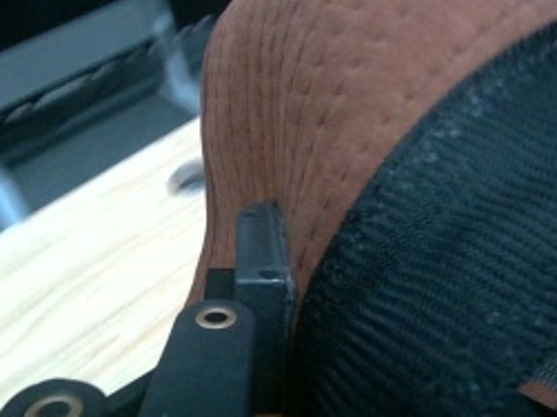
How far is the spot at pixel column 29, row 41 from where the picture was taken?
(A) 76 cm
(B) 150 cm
B
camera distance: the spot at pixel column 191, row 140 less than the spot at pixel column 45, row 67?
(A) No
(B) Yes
B
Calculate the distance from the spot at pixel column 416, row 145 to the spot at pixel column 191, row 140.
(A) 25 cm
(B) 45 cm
B
